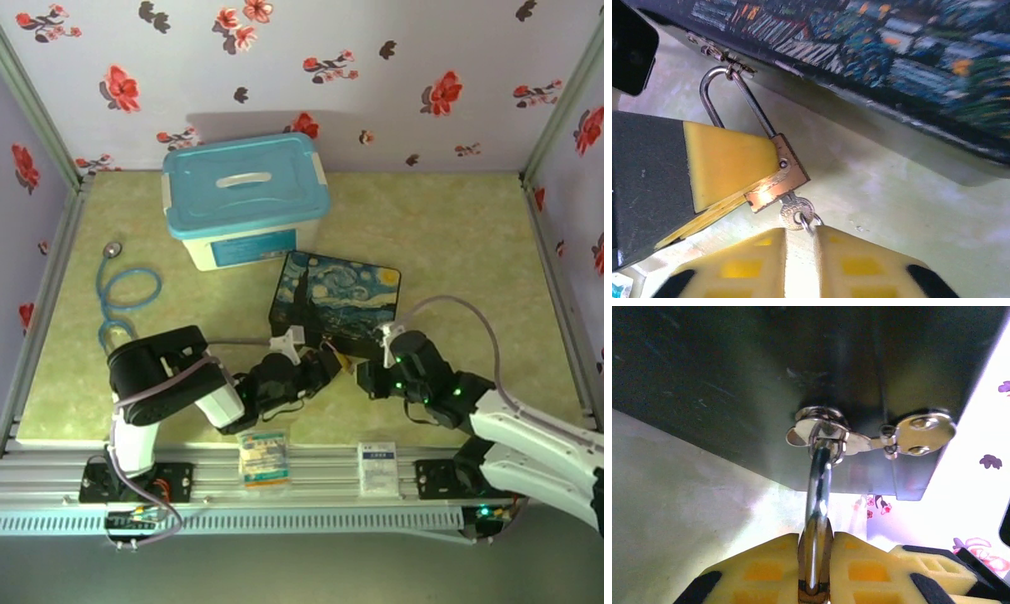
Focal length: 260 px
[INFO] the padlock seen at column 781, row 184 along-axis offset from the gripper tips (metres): 0.03
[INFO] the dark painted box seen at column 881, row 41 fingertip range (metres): 0.07
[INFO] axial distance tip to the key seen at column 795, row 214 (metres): 0.02
